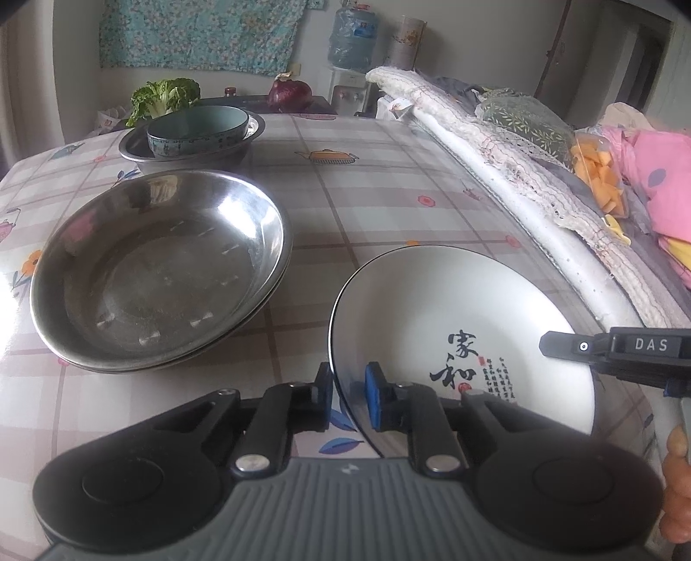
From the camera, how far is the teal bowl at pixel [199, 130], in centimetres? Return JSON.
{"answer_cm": 32.1}
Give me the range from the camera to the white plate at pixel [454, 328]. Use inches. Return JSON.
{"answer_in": 8.3}
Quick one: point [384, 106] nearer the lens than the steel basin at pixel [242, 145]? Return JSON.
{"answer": false}
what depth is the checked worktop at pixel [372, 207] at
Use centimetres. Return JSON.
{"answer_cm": 31.9}
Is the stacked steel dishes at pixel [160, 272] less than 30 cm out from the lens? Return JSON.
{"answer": true}
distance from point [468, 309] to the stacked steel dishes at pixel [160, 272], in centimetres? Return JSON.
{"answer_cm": 22.8}
